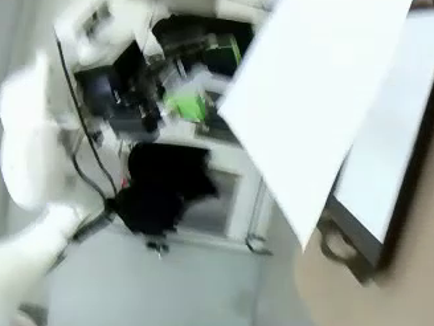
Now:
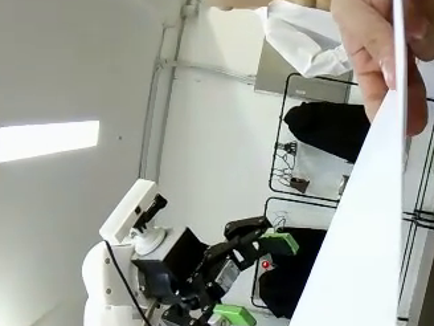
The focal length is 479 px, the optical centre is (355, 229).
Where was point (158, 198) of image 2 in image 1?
[107, 14]
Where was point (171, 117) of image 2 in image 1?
[37, 24]
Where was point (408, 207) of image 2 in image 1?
hidden
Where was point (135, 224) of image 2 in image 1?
[86, 33]
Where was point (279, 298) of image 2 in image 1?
[136, 212]
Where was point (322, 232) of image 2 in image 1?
[180, 144]
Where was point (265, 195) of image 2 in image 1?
hidden
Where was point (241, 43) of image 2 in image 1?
out of view
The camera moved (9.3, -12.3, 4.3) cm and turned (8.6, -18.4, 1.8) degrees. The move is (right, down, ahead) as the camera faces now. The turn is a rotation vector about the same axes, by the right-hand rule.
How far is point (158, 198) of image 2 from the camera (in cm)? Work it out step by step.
Same point in image 1: (107, 14)
Lens distortion: too large to triangulate
Depth by eye ≈ 49.1 cm
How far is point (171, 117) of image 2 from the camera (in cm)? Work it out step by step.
Same point in image 1: (37, 24)
Lens distortion: too large to triangulate
Depth by eye ≈ 432.1 cm
